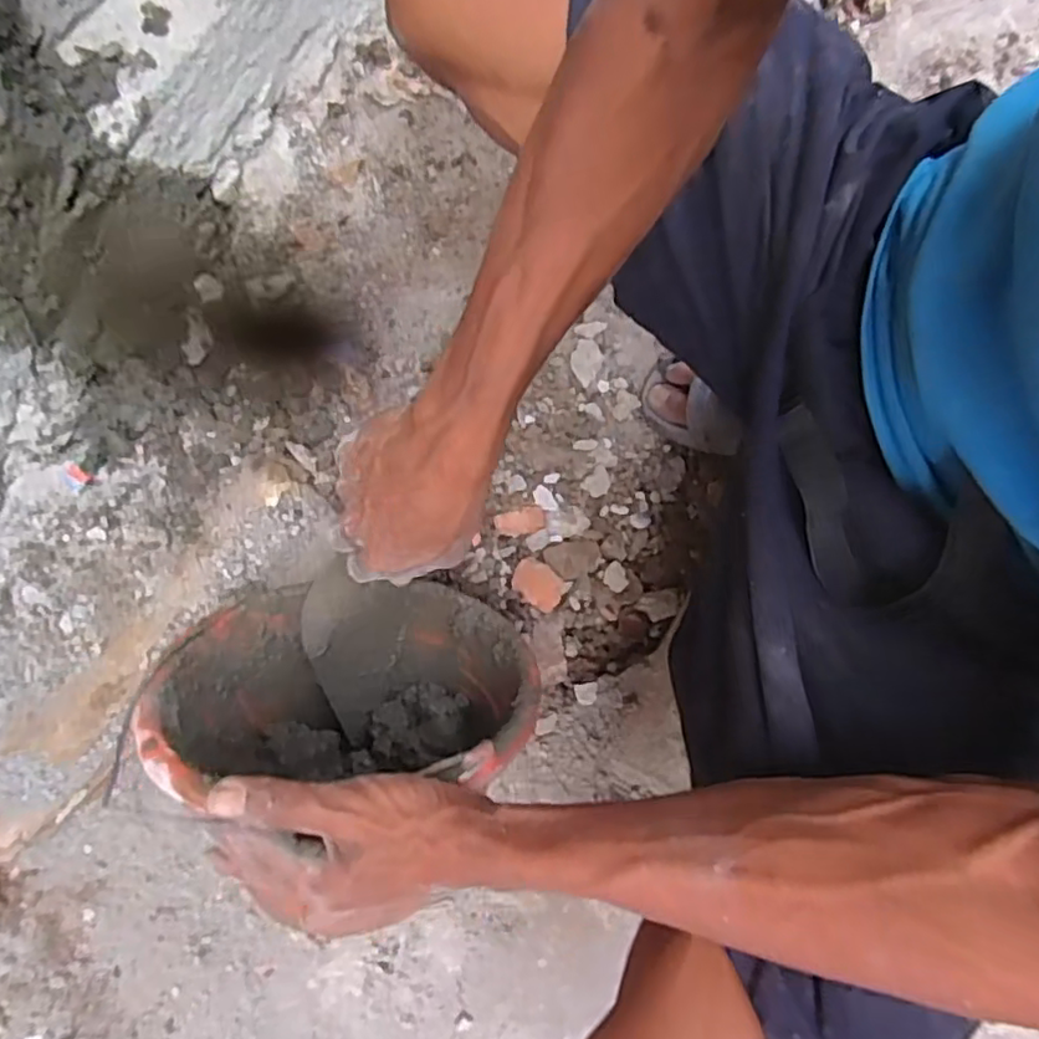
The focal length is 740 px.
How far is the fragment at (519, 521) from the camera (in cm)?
67.3
